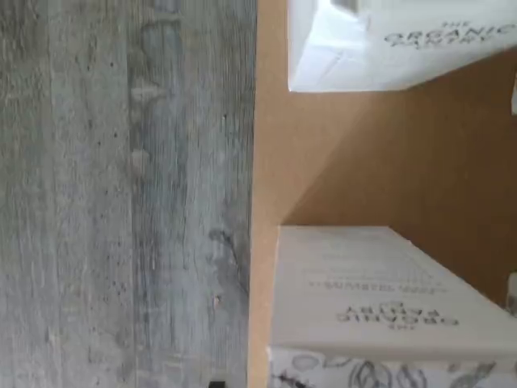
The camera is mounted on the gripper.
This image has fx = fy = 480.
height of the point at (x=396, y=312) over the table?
0.233 meters
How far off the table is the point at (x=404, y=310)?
0.232 meters
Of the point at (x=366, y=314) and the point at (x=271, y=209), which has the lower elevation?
the point at (x=271, y=209)
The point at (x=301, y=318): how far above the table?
0.237 meters
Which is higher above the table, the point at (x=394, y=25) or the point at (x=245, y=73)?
the point at (x=394, y=25)
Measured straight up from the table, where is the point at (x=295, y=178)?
0.072 meters
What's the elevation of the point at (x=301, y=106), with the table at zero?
0.072 meters
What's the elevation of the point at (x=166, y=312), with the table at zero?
0.000 meters
